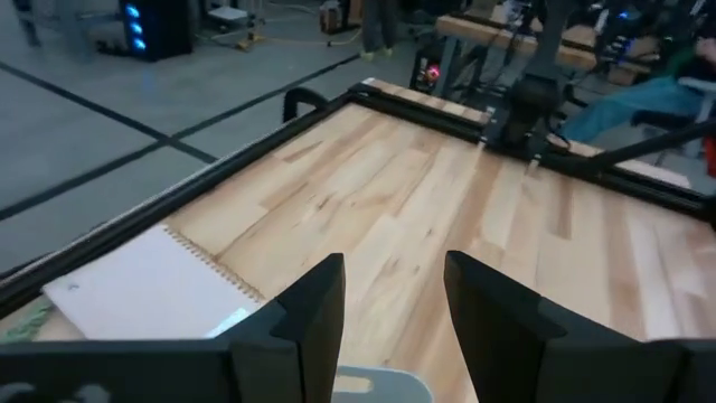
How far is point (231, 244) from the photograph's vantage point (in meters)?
0.453

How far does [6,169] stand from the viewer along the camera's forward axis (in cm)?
186.5

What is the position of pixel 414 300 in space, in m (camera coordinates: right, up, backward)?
(0.062, -0.111, -0.423)

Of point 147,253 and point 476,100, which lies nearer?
point 147,253

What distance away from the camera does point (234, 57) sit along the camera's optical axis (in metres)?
3.563

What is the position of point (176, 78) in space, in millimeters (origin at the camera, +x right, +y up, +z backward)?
(-1556, 1059, -3018)

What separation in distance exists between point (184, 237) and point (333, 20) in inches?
193.36

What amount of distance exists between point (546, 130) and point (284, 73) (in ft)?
10.269

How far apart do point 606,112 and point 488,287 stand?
257.4 cm

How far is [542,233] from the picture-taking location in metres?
0.561

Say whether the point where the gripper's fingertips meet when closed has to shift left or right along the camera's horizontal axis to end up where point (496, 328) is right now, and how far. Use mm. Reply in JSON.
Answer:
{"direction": "right", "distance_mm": 18}

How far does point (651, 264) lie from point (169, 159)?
2.269 meters

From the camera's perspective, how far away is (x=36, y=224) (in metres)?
1.606

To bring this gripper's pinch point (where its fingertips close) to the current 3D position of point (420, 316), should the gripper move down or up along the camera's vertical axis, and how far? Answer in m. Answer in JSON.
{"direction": "down", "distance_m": 0.106}

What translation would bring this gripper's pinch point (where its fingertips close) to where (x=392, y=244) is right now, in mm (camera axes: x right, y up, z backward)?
(31, -34, -383)

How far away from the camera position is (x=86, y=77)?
282.8cm

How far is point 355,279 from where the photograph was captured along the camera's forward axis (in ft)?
1.435

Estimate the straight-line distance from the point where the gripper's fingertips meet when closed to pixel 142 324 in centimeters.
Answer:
33.5

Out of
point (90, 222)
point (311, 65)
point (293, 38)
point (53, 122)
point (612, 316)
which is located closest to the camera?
point (612, 316)

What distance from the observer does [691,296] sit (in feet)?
1.623

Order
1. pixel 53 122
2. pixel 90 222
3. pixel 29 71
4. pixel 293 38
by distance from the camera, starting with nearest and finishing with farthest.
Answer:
pixel 90 222, pixel 53 122, pixel 29 71, pixel 293 38

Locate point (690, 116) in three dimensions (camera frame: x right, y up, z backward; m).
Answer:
(1.686, 0.451, -1.836)

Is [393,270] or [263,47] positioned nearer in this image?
[393,270]

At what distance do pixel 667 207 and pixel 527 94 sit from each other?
340 mm

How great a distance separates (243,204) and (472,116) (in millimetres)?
599

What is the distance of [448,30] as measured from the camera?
1.964m
